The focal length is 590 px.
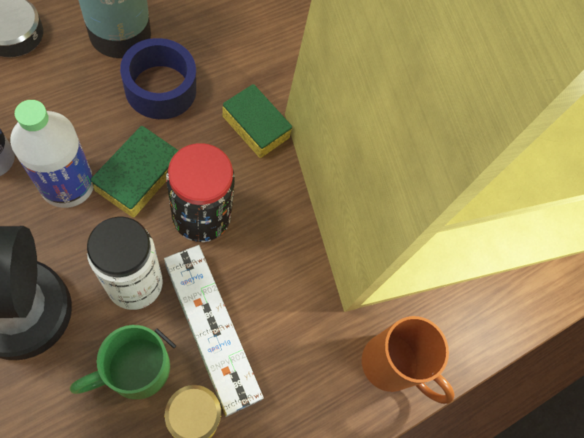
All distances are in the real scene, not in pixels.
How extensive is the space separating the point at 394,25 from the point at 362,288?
30.9 cm

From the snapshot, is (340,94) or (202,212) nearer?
(340,94)

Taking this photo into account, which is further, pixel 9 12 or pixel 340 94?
pixel 9 12

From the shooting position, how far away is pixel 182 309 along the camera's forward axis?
28.84 inches

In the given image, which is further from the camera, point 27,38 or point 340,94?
point 27,38

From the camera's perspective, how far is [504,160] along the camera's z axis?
14.57 inches

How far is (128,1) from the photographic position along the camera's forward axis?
75.6 cm

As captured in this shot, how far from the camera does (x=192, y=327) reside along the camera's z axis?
2.259 feet

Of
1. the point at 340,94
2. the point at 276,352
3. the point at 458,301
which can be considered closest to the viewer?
the point at 340,94

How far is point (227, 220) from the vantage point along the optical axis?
74.5 cm

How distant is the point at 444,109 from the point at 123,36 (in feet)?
1.794

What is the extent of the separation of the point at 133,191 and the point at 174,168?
4.61 inches

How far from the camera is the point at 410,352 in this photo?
2.452 feet

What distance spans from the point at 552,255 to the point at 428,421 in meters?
0.667

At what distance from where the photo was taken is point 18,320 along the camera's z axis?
62.8 centimetres

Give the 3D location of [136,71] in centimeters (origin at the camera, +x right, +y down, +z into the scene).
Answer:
(-21.7, -20.6, 83.3)

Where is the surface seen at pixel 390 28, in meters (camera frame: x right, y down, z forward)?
(0.077, -0.150, 0.468)

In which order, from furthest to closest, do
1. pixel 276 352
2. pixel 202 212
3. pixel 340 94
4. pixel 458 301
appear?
pixel 458 301
pixel 276 352
pixel 202 212
pixel 340 94

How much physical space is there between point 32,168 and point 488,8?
0.513 metres

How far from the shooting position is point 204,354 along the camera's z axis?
67.9 centimetres

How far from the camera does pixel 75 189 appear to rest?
726mm

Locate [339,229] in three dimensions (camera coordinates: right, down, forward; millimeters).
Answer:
(57, 13, 706)

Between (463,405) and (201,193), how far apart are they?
3.208 feet
